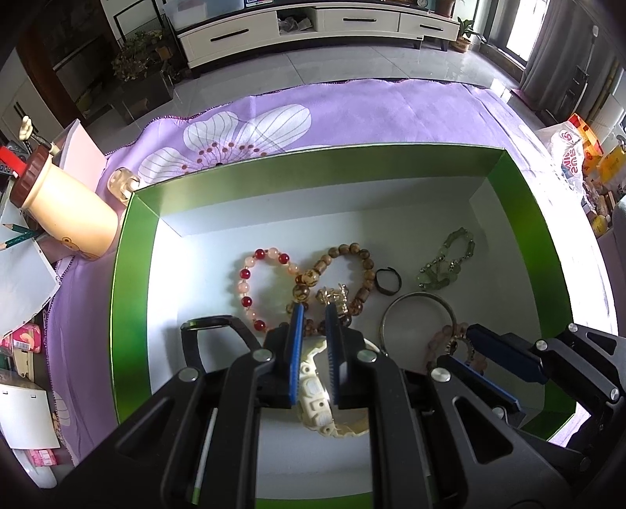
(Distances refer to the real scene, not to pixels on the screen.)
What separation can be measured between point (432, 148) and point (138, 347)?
0.225 meters

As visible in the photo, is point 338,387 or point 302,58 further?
point 302,58

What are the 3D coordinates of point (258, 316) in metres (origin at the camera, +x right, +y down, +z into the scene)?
(-0.039, 0.049, 0.165)

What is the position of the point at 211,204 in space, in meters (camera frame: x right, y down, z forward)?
(-0.072, -0.031, 0.158)

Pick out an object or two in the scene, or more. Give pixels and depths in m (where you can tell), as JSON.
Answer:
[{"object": "wooden bead bracelet", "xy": [354, 270]}, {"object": "white watch", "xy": [317, 396], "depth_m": 0.107}]

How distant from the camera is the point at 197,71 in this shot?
1.127 meters

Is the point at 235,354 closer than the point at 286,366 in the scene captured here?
No

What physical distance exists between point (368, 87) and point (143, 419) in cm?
37.9

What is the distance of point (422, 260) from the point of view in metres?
0.174

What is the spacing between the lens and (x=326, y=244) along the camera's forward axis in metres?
0.183

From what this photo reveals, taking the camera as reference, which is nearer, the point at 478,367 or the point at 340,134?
the point at 478,367

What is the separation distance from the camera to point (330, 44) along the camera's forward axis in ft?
3.926

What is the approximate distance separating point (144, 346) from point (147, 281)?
4.5 centimetres

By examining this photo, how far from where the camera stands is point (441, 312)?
15.7 centimetres

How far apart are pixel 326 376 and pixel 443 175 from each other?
0.167 meters

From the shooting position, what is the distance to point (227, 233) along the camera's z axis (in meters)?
0.191

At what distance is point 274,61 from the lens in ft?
3.804

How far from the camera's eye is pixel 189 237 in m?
0.192
